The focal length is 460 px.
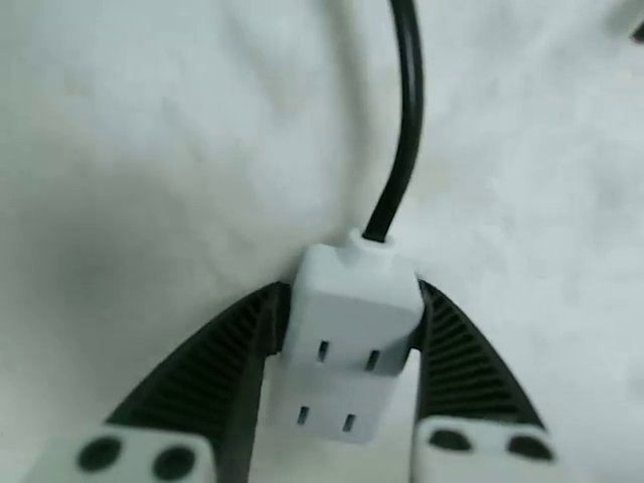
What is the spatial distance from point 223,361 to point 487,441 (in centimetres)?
5.4

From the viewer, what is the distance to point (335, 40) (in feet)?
0.325

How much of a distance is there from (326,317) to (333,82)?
0.181ft

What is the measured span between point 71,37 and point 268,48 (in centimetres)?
4.4

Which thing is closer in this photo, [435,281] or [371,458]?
[435,281]

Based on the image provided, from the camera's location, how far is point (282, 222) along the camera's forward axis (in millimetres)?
120

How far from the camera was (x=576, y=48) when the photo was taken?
0.097 m

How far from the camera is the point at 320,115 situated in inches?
4.20

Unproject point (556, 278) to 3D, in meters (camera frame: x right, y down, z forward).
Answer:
(0.066, 0.012, 0.125)

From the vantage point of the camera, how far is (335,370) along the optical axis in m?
0.117

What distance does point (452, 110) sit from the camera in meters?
0.104

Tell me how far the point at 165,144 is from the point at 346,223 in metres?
0.050

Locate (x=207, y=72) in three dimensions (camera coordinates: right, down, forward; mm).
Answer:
(-25, -37, 105)

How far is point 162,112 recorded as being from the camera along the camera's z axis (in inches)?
4.34

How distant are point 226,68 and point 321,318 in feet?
0.205

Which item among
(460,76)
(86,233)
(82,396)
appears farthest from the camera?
(82,396)

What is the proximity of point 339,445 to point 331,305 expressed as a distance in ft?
0.263

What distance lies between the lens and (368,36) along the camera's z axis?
0.326 feet

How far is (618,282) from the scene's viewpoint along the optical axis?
12.5 cm

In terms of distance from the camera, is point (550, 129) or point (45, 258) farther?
point (45, 258)

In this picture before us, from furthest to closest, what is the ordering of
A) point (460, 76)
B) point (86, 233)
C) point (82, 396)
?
1. point (82, 396)
2. point (86, 233)
3. point (460, 76)

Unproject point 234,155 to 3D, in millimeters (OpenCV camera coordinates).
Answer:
(-20, -20, 113)

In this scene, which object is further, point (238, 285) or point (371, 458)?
point (371, 458)
